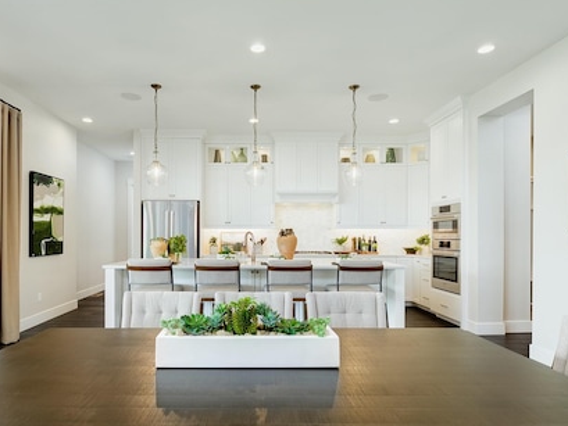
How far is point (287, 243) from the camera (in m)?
4.559
